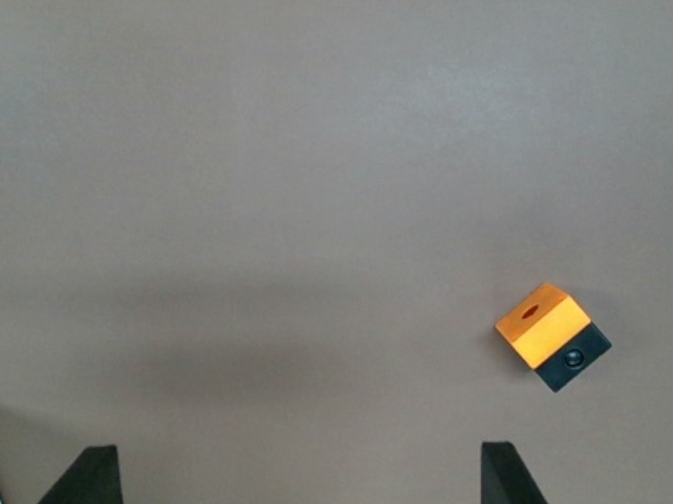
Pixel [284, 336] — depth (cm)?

Estimated at 66 centimetres.

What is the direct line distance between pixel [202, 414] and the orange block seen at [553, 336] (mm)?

That's roughly 378 millimetres.

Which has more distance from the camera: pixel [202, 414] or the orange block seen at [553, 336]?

Probably pixel [202, 414].

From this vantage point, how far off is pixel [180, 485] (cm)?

The depth is 69 centimetres.

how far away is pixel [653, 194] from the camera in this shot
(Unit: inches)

Around 25 inches.

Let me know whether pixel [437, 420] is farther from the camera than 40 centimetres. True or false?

true

